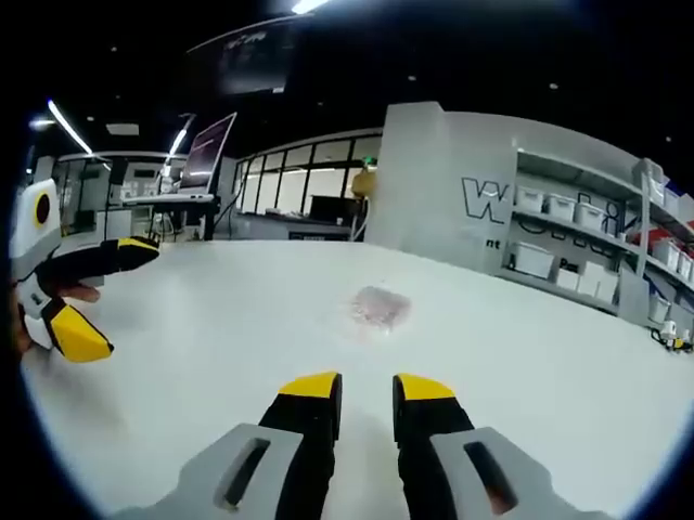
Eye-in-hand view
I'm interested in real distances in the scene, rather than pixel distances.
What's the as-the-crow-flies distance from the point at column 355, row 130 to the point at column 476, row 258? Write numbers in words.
Three thousand five hundred seventy-eight millimetres

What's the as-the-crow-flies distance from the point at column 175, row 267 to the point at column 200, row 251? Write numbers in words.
One hundred forty-nine millimetres

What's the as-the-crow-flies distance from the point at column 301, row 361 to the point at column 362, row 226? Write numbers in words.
Two thousand six hundred sixty-four millimetres

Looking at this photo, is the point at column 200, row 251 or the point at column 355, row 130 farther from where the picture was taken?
The point at column 355, row 130

